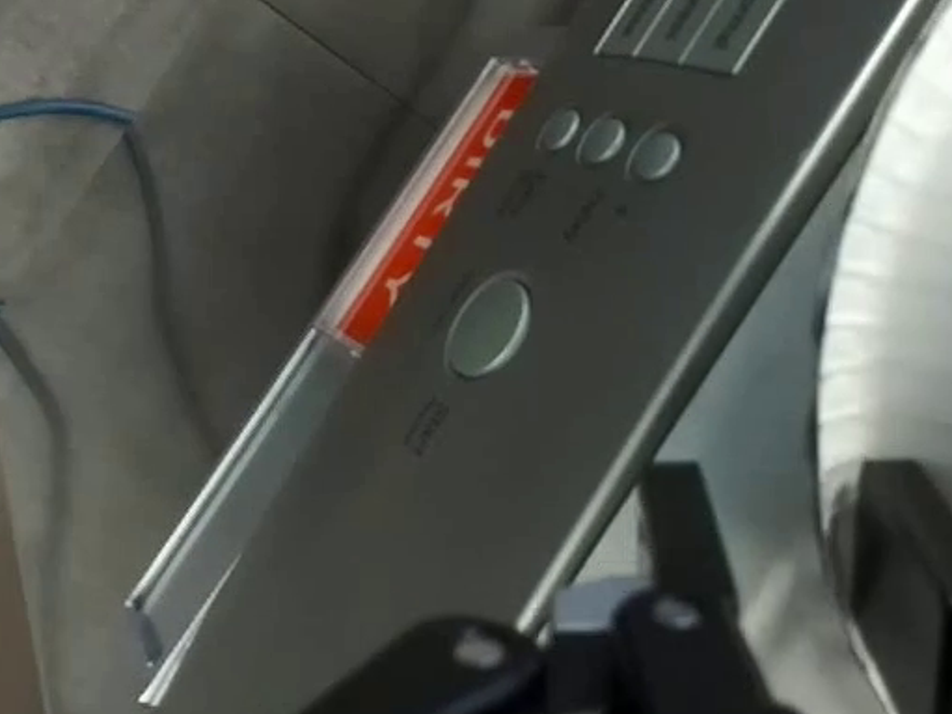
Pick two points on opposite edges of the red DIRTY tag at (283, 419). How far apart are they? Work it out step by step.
True span ~ 16.5 cm
Endpoints: (141, 653), (502, 59)
Span in the image = sqrt((502 - 141)**2 + (653 - 59)**2) = 695 px
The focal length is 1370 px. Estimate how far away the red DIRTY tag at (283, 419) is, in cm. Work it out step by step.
Depth = focal length * true span / span in the image = 1370 * 16.5 / 695 = 32.5 cm
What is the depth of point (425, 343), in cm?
27.5
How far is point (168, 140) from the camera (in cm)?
95.9
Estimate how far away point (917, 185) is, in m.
0.163
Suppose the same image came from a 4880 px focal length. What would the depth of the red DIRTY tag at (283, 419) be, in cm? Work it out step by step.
Depth = focal length * true span / span in the image = 4880 * 16.5 / 695 = 115.9 cm
